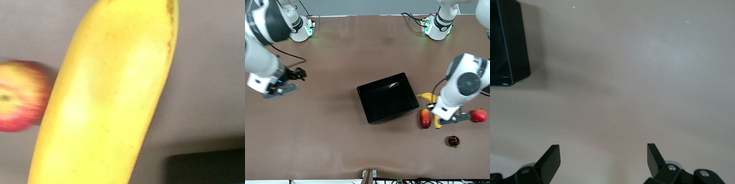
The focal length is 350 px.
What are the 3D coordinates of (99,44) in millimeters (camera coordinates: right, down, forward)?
(-8, -15, 113)

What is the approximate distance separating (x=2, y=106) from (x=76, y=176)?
23.8cm

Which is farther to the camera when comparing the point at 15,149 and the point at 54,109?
the point at 15,149

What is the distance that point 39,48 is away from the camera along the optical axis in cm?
38.1

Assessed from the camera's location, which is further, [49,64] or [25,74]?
[49,64]

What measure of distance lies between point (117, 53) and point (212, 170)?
26.5 centimetres

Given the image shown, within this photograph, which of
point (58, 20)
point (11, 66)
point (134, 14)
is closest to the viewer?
point (134, 14)

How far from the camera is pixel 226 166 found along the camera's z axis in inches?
13.87

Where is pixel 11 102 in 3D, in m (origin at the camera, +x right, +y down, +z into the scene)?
(-0.108, 0.010, 0.329)

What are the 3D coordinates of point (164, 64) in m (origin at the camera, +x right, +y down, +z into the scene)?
(0.014, -0.009, 0.116)

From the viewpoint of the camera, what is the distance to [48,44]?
0.379 meters

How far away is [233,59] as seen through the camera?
372 millimetres

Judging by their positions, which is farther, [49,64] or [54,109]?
[49,64]

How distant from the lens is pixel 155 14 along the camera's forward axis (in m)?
0.113

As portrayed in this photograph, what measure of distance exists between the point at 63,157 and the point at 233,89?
0.297 meters

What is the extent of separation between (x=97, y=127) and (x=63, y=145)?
1.3cm

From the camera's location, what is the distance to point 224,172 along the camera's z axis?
0.339 meters

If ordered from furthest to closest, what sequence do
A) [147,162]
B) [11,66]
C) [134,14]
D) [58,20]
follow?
[147,162] → [58,20] → [11,66] → [134,14]

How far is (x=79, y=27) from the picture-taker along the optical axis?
123 mm

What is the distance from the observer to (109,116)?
0.113 meters

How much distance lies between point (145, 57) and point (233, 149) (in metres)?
0.309

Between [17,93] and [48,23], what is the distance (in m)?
0.092

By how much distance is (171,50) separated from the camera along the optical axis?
0.118 m
